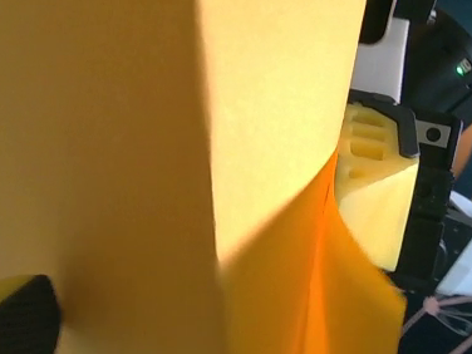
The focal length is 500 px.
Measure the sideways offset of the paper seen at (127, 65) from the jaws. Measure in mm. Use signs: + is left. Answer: +25
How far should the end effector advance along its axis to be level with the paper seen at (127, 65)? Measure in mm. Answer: 6
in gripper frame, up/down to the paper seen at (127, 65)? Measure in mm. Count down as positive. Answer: -44
